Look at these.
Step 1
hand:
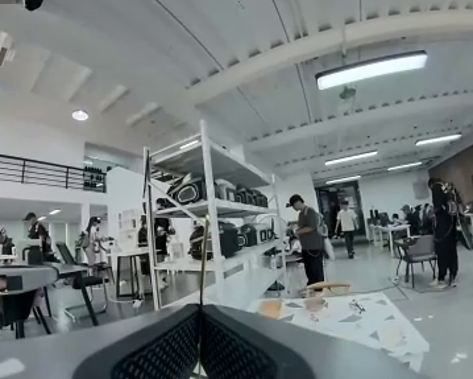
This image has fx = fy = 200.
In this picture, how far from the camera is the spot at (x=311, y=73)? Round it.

approx. 2.2 m

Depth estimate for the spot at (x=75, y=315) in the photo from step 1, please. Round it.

approx. 1.7 m

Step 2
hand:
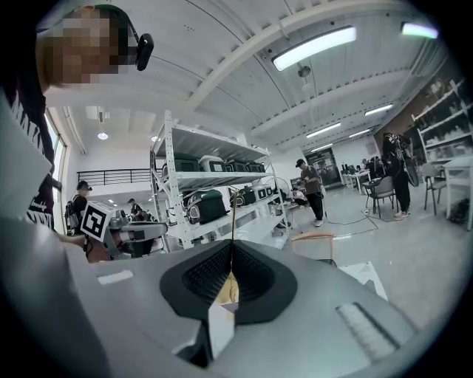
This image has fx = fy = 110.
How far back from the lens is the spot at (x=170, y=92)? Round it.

approx. 1.3 m

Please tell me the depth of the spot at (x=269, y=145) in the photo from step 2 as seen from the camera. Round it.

approx. 4.1 m

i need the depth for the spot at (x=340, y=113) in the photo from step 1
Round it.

approx. 3.2 m

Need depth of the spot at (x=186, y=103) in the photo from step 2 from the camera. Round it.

approx. 1.5 m

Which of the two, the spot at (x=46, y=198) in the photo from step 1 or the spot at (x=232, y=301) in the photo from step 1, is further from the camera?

the spot at (x=46, y=198) in the photo from step 1

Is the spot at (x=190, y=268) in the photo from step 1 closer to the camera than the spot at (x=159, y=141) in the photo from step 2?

no

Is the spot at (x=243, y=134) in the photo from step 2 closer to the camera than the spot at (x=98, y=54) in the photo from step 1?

no

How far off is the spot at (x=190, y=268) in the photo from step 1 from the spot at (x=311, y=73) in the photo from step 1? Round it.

approx. 2.5 m

